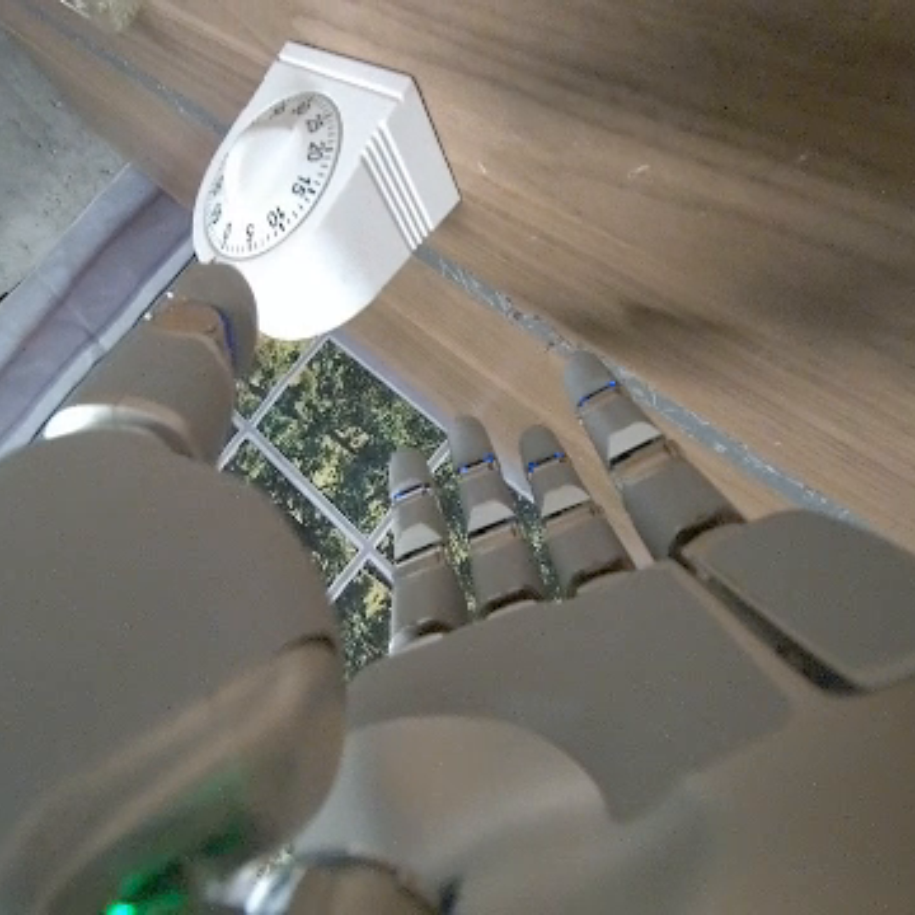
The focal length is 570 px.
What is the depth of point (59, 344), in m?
0.724
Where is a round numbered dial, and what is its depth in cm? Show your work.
Location: (273, 174)
Edges: (219, 250), (327, 99)
Span in the image = sqrt((327 - 219)**2 + (250 - 99)**2) = 186 px
Physical span ~ 6.1 cm
Depth = focal length * physical span / span in the image = 570 * 6.1 / 186 = 18.7 cm
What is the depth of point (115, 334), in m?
0.705
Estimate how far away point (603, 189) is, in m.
0.160
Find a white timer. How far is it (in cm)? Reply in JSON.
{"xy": [329, 189], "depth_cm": 18.4}
